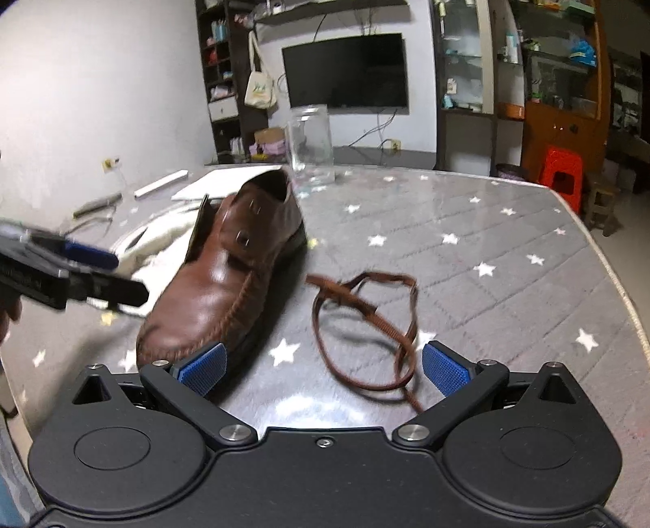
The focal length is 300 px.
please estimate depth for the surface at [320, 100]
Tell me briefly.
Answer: Around 2.281 metres.
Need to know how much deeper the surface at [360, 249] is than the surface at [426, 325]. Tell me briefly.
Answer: The surface at [360, 249] sits 0.102 metres further back.
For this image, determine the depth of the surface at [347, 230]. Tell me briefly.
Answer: Close to 0.361 metres.
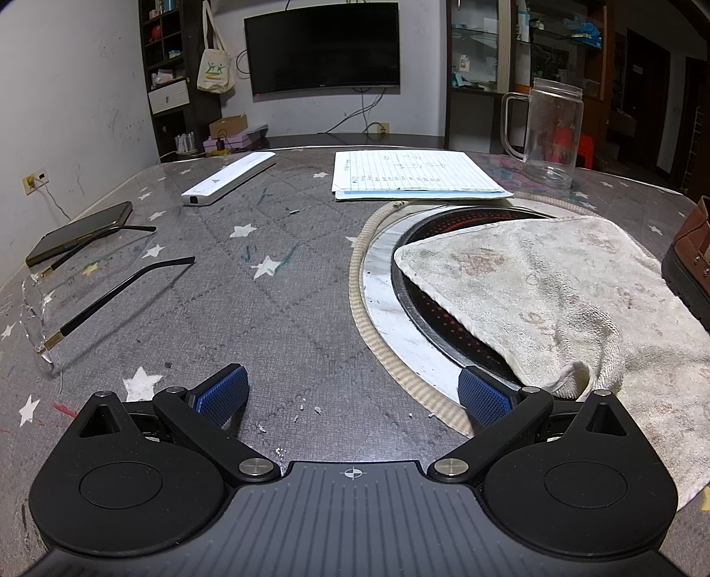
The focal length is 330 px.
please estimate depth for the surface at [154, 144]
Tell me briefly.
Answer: Around 1.938 metres.
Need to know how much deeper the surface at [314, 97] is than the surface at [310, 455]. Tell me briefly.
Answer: The surface at [314, 97] sits 1.873 metres further back.
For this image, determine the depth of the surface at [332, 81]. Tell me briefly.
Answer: Close to 1.896 metres.
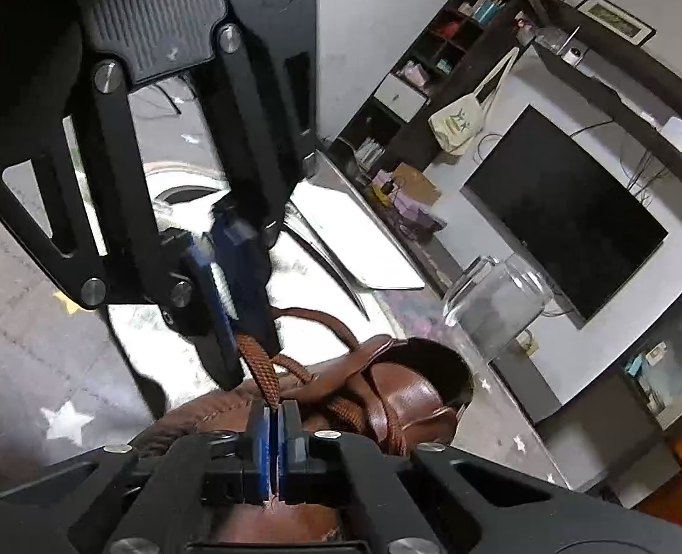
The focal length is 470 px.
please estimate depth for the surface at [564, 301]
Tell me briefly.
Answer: Around 2.239 metres.
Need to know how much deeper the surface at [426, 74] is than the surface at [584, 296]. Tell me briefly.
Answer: The surface at [426, 74] sits 0.402 metres further back.
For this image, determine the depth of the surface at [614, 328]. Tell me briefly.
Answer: Close to 2.050 metres.
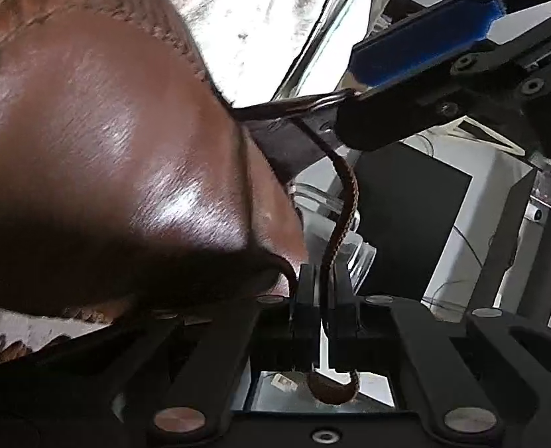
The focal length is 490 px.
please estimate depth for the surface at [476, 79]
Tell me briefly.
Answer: Around 0.122 metres.
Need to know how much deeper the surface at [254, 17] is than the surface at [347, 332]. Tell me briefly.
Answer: The surface at [254, 17] sits 0.171 metres further back.
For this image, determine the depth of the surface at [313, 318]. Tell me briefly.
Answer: Close to 0.105 metres.
